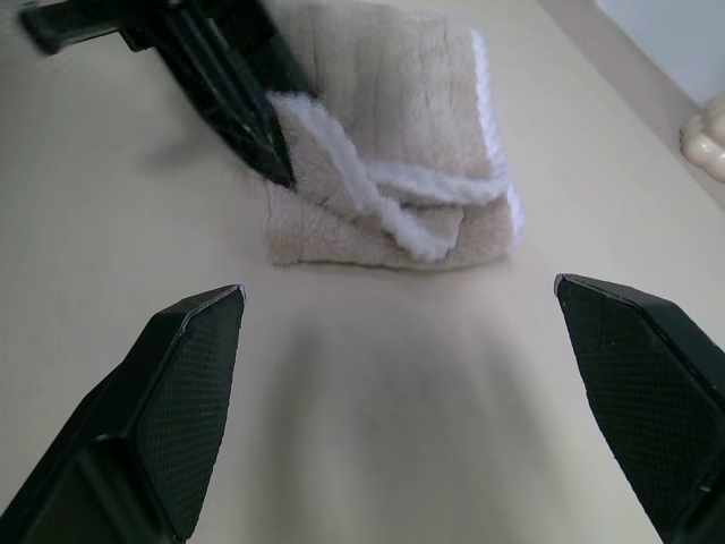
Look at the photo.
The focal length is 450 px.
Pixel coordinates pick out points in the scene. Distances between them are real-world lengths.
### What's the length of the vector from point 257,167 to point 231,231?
Around 1.0 inches.

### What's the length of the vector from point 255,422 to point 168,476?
Around 2.9 inches.

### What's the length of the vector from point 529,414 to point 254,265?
Around 4.6 inches.

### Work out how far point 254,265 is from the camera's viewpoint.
Around 6.5 inches.

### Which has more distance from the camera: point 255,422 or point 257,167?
Point 257,167.

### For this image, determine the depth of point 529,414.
Around 6.7 inches.

